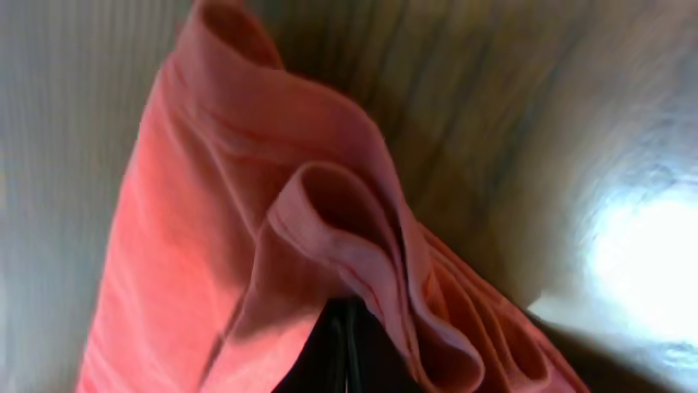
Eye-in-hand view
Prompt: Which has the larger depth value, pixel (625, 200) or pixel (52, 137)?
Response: Pixel (52, 137)

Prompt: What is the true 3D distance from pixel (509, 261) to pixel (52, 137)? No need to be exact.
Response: 6 in

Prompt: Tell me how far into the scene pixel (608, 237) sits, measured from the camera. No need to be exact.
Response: 3 in

